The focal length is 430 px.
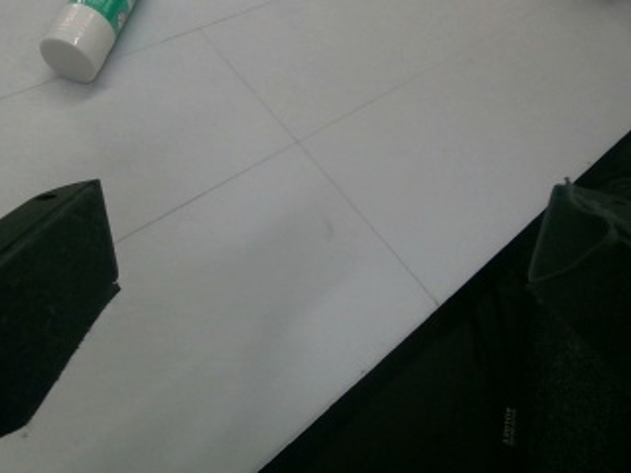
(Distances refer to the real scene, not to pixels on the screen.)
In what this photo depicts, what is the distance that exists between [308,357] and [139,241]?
8.7cm

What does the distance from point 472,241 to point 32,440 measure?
207 mm

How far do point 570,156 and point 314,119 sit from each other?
0.533 ft

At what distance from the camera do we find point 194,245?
0.19 meters

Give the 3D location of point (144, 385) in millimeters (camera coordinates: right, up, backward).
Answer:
(-64, -56, -157)

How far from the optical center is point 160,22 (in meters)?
0.24

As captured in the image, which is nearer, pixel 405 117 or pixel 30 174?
pixel 30 174

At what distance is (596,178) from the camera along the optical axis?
0.28 m

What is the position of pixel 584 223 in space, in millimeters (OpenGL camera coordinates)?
(47, 2, -76)

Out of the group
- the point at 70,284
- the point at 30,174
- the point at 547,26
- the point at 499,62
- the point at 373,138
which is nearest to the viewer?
the point at 70,284

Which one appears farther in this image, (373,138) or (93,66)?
(373,138)

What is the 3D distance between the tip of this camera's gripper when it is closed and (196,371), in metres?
0.09

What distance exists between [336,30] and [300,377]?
21.0 cm

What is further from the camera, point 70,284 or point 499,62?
point 499,62

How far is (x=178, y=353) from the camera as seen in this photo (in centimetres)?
16.5

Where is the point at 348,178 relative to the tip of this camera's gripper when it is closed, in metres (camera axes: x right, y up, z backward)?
(0.017, 0.025, -0.113)

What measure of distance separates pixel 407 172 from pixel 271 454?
152mm

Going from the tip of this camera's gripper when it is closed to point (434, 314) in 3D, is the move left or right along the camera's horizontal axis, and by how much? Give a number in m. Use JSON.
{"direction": "right", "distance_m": 0.057}

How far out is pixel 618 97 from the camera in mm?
308

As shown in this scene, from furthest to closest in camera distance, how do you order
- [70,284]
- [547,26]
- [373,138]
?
[547,26] > [373,138] > [70,284]

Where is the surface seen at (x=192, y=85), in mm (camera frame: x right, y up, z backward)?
(-65, 80, -223)

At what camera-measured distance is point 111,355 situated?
0.16m

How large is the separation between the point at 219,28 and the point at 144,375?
19.4 cm

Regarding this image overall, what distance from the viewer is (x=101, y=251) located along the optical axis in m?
0.08

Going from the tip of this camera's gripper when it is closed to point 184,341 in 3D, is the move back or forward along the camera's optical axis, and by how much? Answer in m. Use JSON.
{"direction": "forward", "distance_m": 0.060}

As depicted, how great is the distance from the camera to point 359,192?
8.64 inches

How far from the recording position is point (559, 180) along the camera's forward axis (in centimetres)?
25.9
